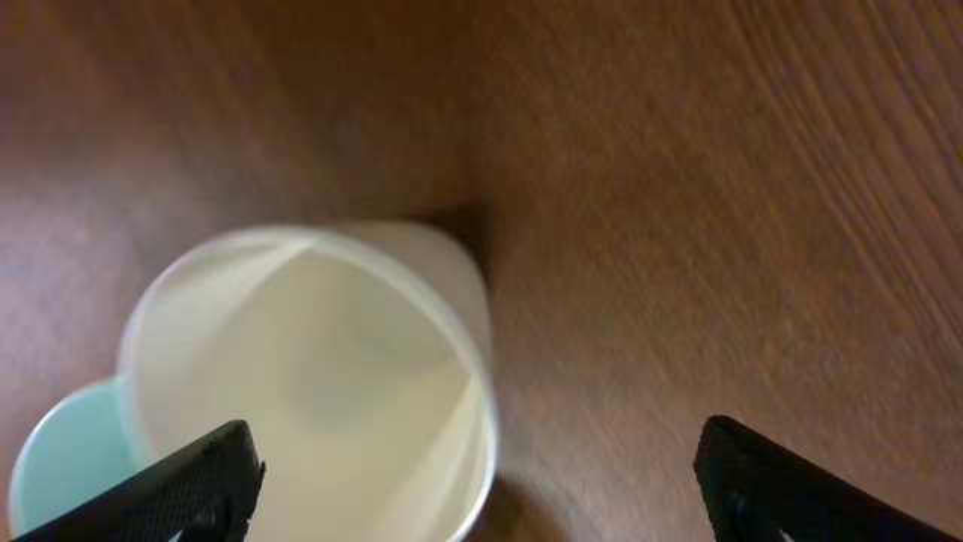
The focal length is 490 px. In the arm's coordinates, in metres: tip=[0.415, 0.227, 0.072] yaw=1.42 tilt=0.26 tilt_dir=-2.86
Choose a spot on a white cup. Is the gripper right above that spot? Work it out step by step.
White cup: pixel (306, 331)
Spot straight below the gripper: (507, 318)
Gap right in the image ≈ -0.073 m
Gap up in the image ≈ -0.007 m
Image right, in the arm's axes = (cos(yaw), sin(yaw)) = (cos(1.42), sin(1.42)) = (0.150, 0.989)
Image up, in the arm's axes = (-sin(yaw), cos(yaw)) = (-0.989, 0.150)
Move = gap right · image right + gap up · image up = -0.073 · (0.150, 0.989) + (-0.007) · (-0.989, 0.150) = (-0.004, -0.073) m
Target = tip + move = (0.415, 0.227) + (-0.004, -0.073) = (0.411, 0.154) m
Distance to move = √((-0.004)² + (-0.073)²) = 0.073 m
Lined up (within 0.02 m)? 0.073 ≥ 0.02, so no
